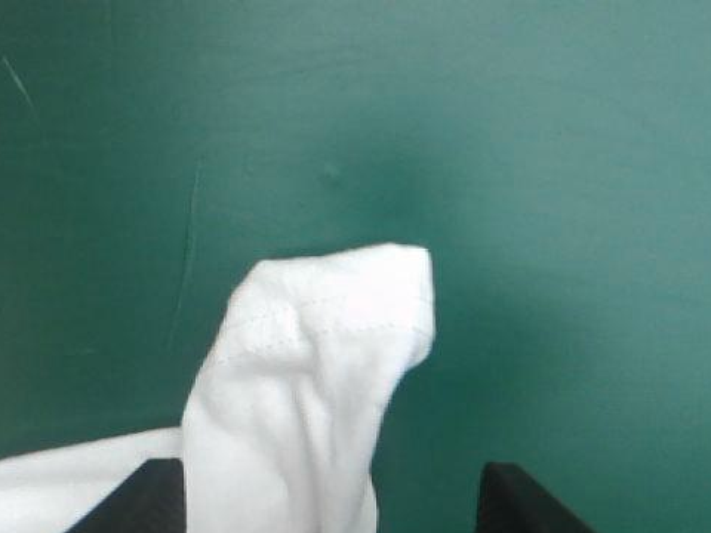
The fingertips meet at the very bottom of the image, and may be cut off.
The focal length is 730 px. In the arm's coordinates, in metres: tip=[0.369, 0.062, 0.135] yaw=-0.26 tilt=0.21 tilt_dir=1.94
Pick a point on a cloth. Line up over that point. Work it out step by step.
Cloth: pixel (319, 336)
Where the gripper would land: (349, 438)
Gap right in the picture: about -0.008 m
Gap up in the picture: about 0.022 m
Picture right, in the arm's axes = (cos(yaw), sin(yaw)) = (cos(-0.26), sin(-0.26)) = (0.966, -0.257)
Picture up, in the arm's axes = (-sin(yaw), cos(yaw)) = (0.257, 0.966)
Move = gap right * picture right + gap up * picture up = -0.008 * (0.966, -0.257) + 0.022 * (0.257, 0.966) = (-0.002, 0.023) m
Target = tip + move = (0.369, 0.062) + (-0.002, 0.023) = (0.367, 0.085) m
Length of the move = sqrt((-0.002)^2 + 0.023^2) = 0.023 m
Lined up before moving (within 0.02 m)? 0.023 >= 0.02, so no
